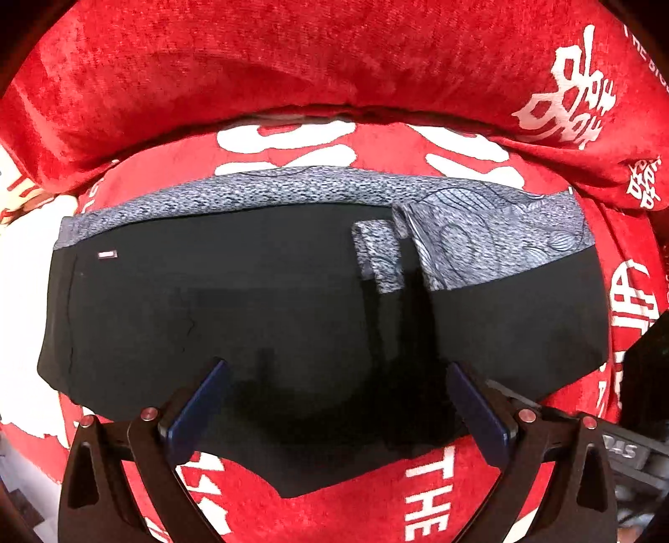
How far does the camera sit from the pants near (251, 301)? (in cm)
15.5 centimetres
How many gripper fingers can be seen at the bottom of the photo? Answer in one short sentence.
There are two gripper fingers.
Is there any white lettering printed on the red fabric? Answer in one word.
Yes
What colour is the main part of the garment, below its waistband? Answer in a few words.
Black or very dark grey
